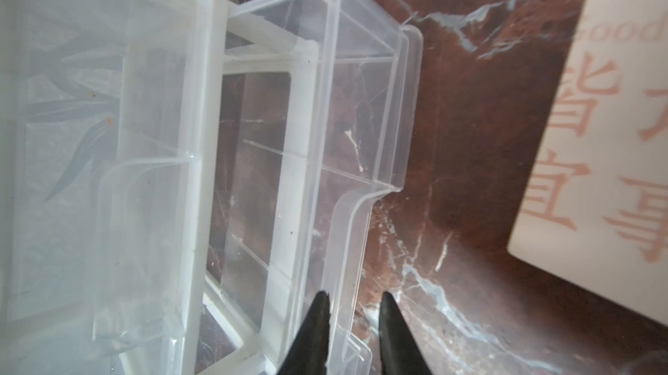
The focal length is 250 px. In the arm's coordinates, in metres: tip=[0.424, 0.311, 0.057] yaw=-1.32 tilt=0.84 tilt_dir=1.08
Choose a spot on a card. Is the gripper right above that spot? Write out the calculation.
Card: pixel (623, 145)
Spot straight below the gripper: (409, 267)
Offset right in the image ~ 0.079 m
Offset up in the image ~ 0.054 m
Image right, in the arm's axes = (cos(yaw), sin(yaw)) = (cos(-1.32), sin(-1.32)) = (0.248, -0.969)
Image up, in the arm's axes = (-sin(yaw), cos(yaw)) = (0.969, 0.248)
Move = offset right * image right + offset up * image up = 0.079 * (0.248, -0.969) + 0.054 * (0.969, 0.248) = (0.072, -0.063) m
New position = tip + move = (0.424, 0.311) + (0.072, -0.063) = (0.496, 0.248) m
Distance to move = sqrt(0.072**2 + (-0.063)**2) = 0.096 m
Lined up (within 0.02 m)? 0.096 >= 0.02, so no
